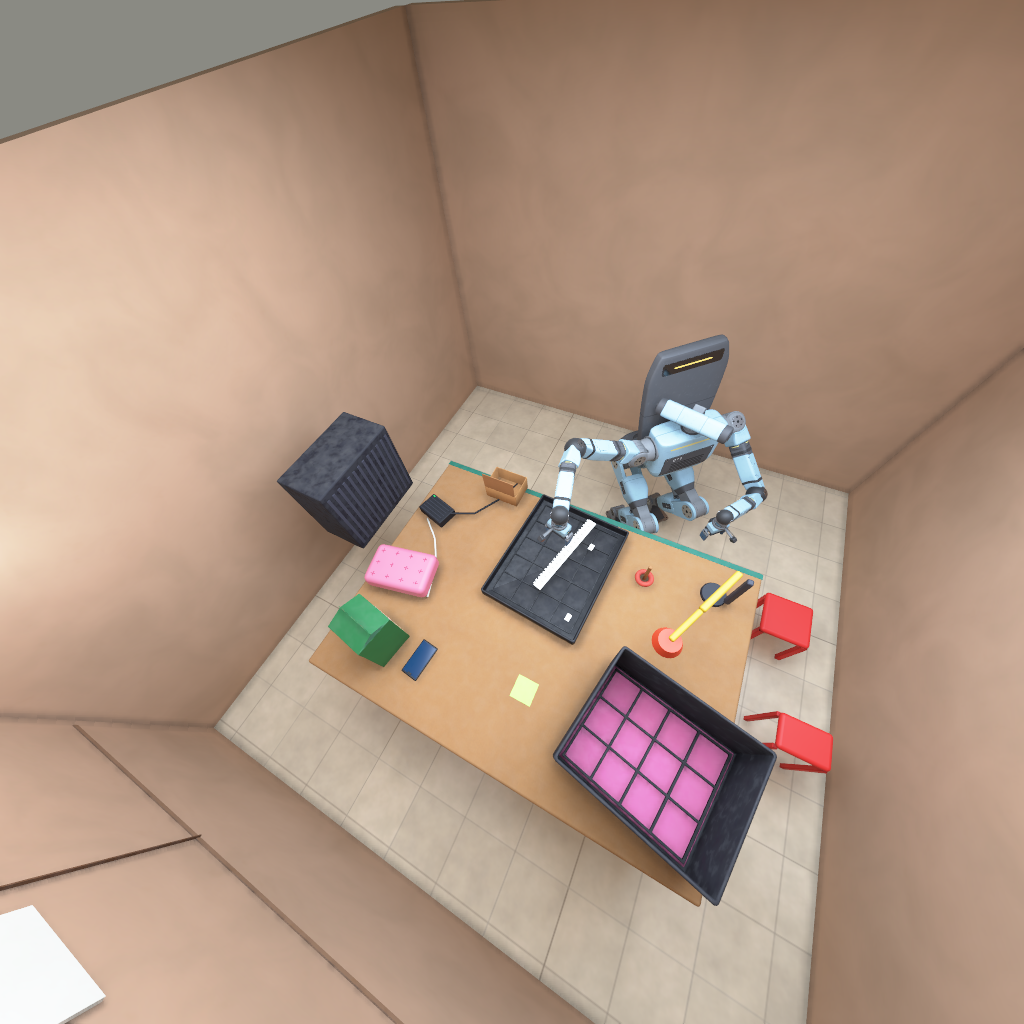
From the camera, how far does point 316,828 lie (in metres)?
1.934

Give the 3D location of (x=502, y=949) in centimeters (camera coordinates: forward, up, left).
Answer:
(180.1, -206.9, 4.5)

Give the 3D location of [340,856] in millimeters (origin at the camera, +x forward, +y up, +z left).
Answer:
(1814, -1641, 817)

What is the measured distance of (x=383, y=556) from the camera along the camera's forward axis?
199.4 centimetres

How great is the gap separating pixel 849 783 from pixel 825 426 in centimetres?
210.6

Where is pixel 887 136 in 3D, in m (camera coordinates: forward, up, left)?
(1.547, 1.525, -1.525)

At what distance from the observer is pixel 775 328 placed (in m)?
2.269

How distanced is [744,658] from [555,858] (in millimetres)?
1412

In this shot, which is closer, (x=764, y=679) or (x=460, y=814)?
(x=460, y=814)

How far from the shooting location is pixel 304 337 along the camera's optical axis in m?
2.029

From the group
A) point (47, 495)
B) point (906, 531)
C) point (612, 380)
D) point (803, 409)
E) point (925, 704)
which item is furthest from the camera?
point (612, 380)

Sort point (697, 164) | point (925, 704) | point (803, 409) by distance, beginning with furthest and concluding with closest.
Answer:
point (803, 409), point (697, 164), point (925, 704)

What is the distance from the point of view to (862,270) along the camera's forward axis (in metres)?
1.896

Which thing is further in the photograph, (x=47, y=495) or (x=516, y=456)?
(x=516, y=456)

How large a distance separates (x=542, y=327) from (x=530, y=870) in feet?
11.301

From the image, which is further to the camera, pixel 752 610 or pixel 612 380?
pixel 612 380

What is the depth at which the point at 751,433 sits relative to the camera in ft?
9.501

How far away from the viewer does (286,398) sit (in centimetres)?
205.9

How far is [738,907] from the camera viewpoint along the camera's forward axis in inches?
71.45

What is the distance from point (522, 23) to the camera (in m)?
1.758

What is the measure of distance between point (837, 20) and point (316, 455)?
2.675m

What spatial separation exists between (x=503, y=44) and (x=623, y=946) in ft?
14.189

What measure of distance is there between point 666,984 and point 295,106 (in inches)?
164.37
